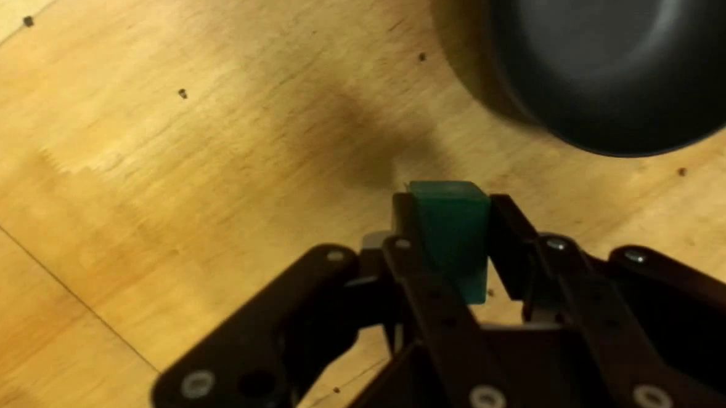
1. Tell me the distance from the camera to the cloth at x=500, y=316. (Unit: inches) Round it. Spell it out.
not in view
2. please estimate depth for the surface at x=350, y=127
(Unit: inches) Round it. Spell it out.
ten inches
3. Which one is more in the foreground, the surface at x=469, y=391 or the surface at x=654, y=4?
the surface at x=469, y=391
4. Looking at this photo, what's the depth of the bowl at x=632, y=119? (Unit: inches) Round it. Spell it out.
nine inches
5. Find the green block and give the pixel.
x=453, y=226
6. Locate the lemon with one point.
no lemon in this image
